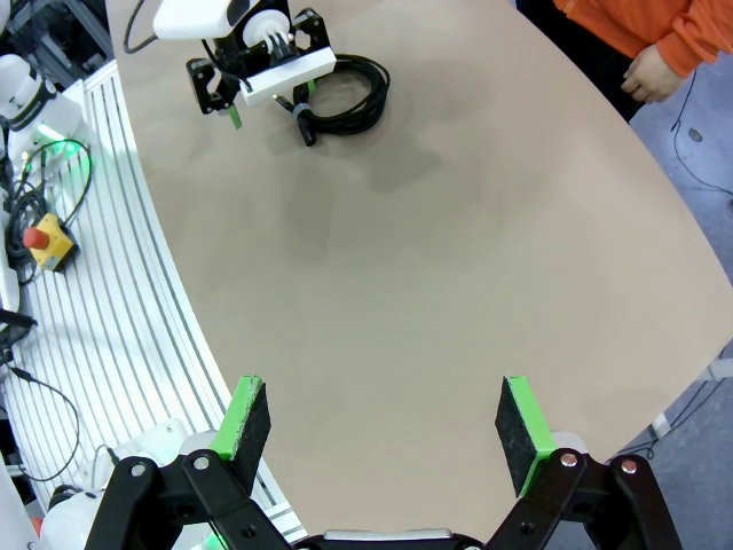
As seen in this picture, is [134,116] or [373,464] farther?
[134,116]

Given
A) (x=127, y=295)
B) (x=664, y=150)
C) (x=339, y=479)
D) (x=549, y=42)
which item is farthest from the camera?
(x=664, y=150)

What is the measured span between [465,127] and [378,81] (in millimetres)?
120

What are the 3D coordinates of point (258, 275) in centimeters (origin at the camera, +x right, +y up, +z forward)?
(-12.2, 0.9, 44.9)

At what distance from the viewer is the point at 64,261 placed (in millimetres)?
649

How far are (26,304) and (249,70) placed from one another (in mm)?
703

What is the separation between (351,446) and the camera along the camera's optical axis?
39.9cm

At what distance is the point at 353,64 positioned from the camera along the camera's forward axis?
491 millimetres

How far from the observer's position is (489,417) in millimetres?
395

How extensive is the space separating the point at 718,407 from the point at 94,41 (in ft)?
10.253

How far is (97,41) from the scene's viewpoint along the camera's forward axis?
1432mm

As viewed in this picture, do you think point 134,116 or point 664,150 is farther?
point 664,150

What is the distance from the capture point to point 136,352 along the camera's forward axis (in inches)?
23.35

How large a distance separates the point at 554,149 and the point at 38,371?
92.7 cm

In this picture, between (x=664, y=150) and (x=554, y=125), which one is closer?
(x=554, y=125)

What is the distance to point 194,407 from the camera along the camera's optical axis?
565 millimetres

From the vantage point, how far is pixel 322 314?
0.433 m

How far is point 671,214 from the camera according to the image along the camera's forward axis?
428 millimetres

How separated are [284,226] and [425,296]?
0.174 metres

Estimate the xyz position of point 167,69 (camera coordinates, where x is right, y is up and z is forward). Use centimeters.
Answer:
(-31.6, 33.6, 54.2)

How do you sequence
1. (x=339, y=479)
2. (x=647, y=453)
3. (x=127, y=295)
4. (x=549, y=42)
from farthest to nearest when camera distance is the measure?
(x=647, y=453), (x=127, y=295), (x=549, y=42), (x=339, y=479)

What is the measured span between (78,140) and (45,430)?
59.8 centimetres

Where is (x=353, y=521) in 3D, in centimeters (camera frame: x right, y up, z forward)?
(-1.6, -24.3, 38.0)
